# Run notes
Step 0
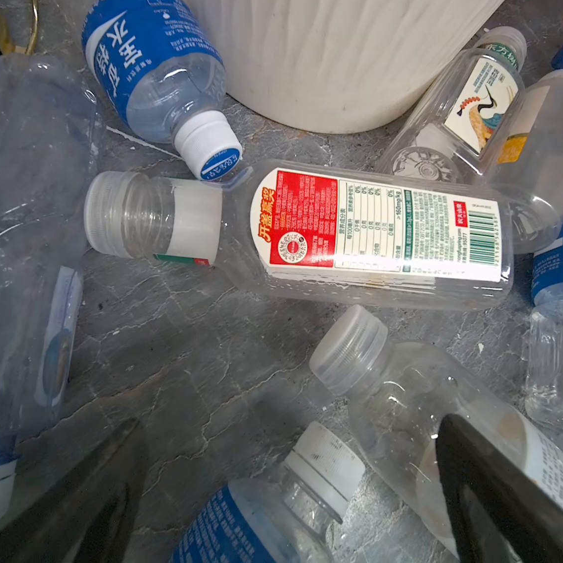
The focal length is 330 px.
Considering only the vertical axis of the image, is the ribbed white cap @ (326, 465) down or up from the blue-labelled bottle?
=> down
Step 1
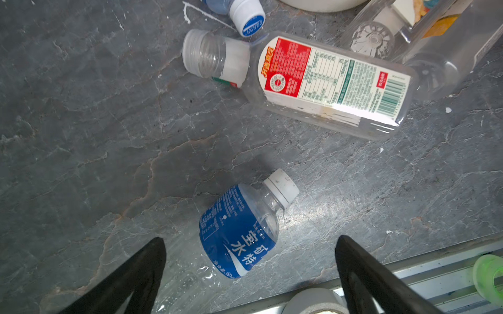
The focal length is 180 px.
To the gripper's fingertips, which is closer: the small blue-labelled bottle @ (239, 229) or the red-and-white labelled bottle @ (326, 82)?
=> the small blue-labelled bottle
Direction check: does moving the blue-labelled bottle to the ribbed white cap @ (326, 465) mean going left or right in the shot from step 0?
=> right
